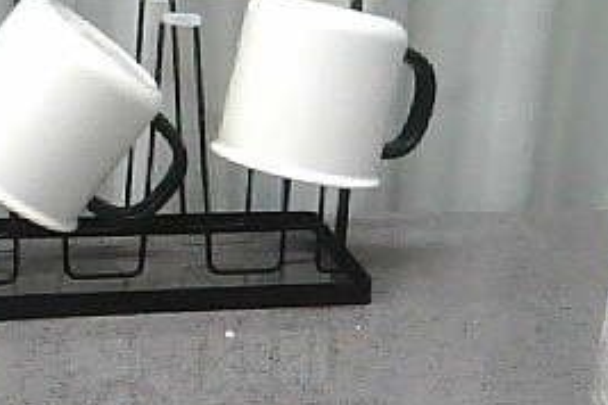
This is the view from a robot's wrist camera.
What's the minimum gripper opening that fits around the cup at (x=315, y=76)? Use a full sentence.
The width of the cup at (x=315, y=76) is 8.7 centimeters.

